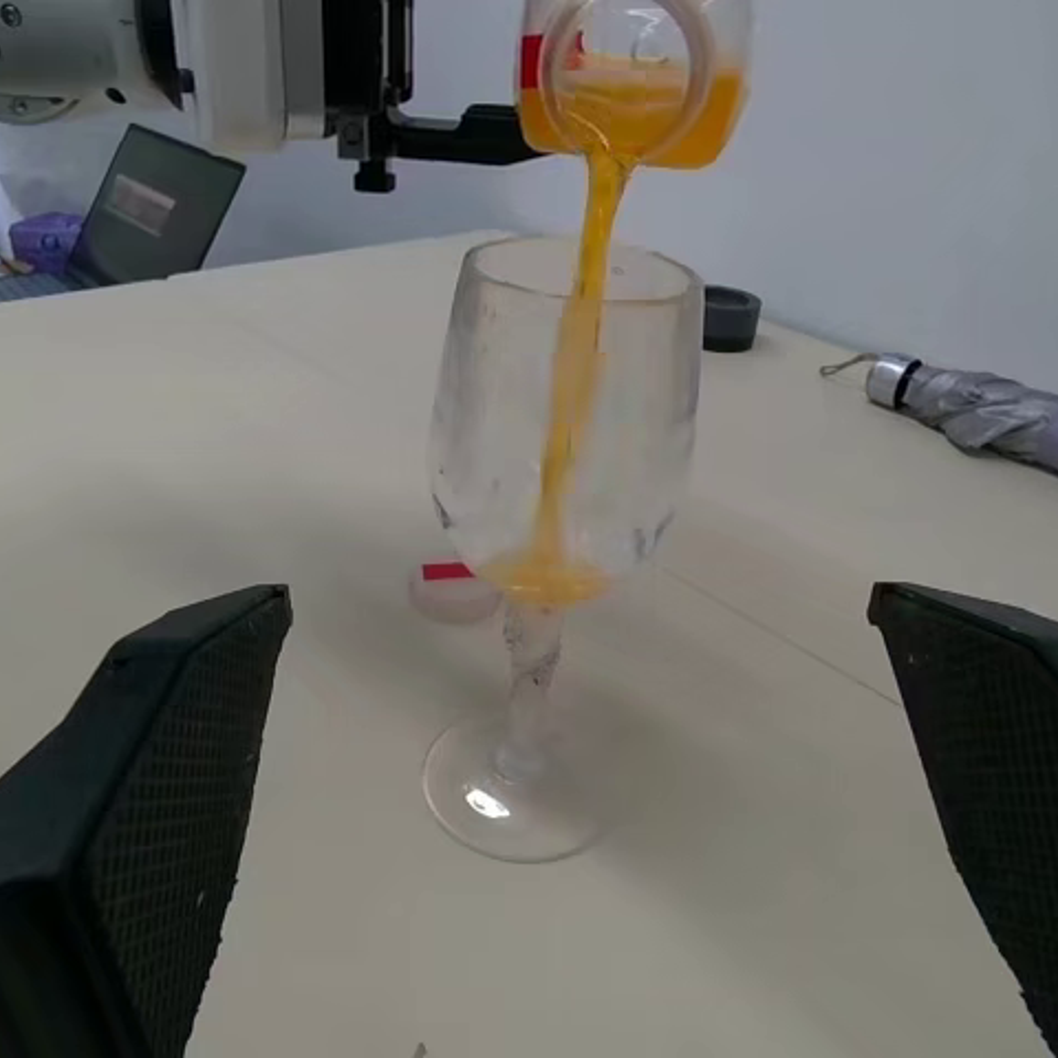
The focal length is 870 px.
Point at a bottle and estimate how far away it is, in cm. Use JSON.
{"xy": [640, 82], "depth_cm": 19.1}
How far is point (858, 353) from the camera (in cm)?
68.0
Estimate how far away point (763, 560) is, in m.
0.42
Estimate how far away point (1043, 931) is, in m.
0.07
